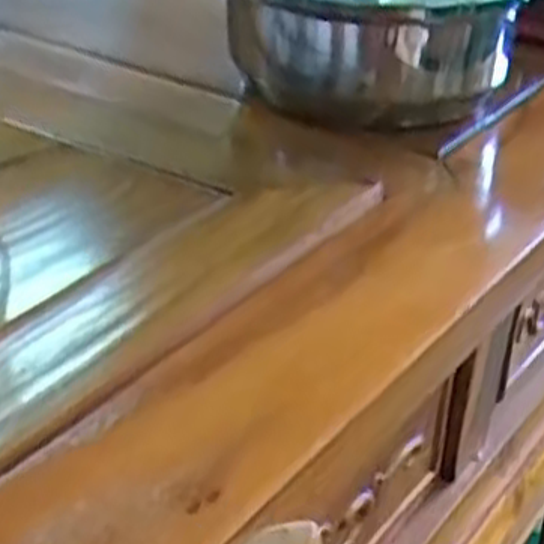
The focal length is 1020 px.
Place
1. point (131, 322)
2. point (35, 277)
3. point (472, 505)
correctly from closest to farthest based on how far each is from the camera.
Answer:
point (131, 322), point (35, 277), point (472, 505)

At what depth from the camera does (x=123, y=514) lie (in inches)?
10.80

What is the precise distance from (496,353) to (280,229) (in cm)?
12.2

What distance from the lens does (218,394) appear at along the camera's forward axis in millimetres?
316

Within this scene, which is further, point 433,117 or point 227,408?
point 433,117

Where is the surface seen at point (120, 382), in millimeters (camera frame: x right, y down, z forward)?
(-47, 35, 322)

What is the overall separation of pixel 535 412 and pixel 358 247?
8.51 inches

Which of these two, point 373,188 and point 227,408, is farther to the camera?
point 373,188

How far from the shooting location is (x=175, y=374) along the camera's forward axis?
0.325 metres

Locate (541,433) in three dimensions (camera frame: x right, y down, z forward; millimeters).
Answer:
(153, 91, 566)

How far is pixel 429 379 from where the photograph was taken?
38.1 centimetres

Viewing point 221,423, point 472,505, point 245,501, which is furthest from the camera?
point 472,505

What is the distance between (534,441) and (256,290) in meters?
0.257

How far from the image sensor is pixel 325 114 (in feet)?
1.703

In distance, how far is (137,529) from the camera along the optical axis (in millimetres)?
270

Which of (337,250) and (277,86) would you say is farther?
(277,86)

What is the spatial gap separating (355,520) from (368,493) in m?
0.012

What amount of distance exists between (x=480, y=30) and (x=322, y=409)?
0.248m

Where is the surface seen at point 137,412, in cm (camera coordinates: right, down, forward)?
(-4.0, 4.2, 30.9)

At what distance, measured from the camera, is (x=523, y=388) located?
21.81 inches

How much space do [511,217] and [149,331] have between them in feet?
0.922

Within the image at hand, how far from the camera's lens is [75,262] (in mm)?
433

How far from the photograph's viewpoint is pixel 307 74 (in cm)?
52.2
